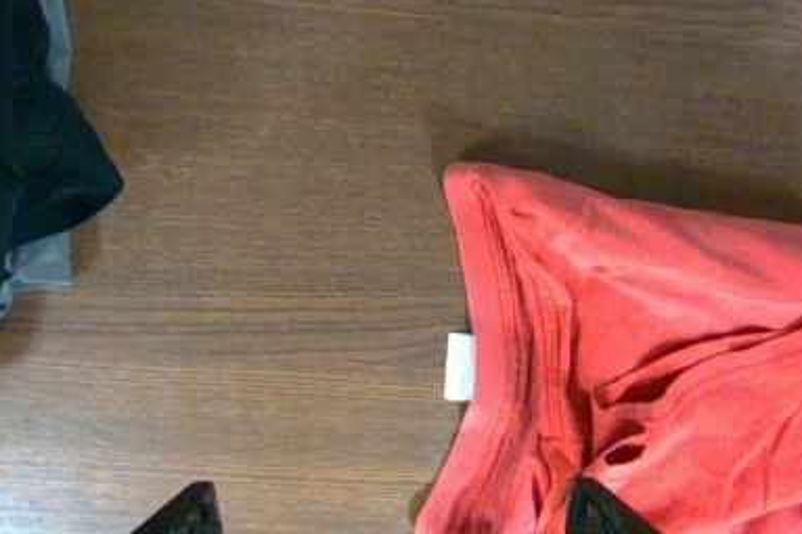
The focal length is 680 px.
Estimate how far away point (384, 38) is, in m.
0.328
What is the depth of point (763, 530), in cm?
34.9
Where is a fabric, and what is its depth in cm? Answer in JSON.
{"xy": [679, 340], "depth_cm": 33.3}
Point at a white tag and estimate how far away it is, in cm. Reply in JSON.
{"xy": [461, 359], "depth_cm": 34.3}
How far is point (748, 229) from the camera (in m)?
0.320
